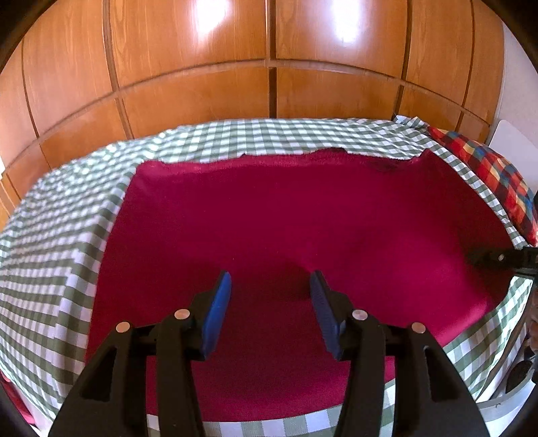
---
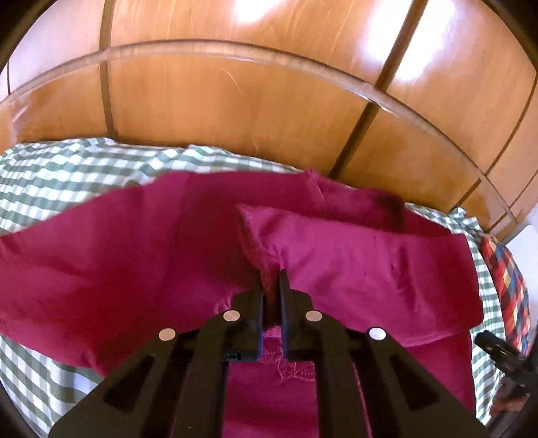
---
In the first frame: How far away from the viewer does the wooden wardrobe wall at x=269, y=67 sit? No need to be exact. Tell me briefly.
I'd say 38 cm.
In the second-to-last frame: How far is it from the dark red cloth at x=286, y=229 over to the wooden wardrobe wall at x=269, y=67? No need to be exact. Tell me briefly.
Roughly 42 cm in a straight line.
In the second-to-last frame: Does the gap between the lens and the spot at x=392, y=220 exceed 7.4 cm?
yes
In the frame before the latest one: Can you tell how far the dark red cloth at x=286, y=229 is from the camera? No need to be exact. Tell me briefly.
Looks like 17 cm.
